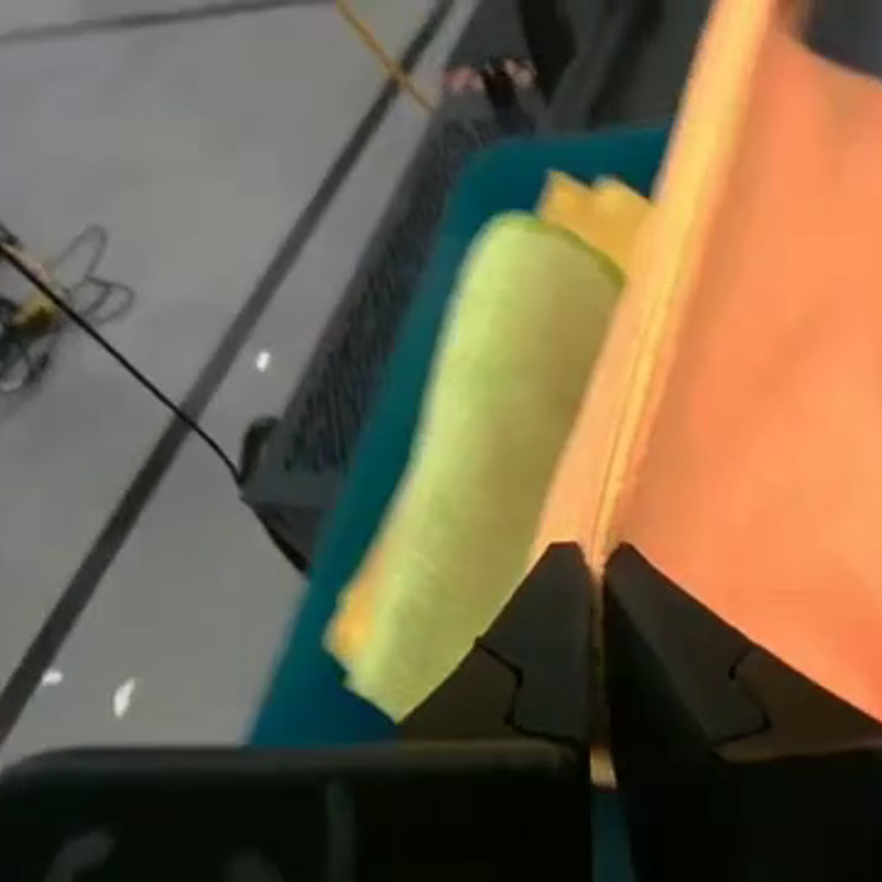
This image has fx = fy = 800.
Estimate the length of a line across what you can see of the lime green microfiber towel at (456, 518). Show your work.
Actual size ~ 12.1 cm
Opposite edges: (387, 710), (562, 229)
Size in the image = sqrt((562 - 387)**2 + (710 - 229)**2) = 512 px
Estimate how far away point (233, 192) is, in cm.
202.2
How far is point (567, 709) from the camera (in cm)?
6.3
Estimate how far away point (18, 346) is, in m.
1.954
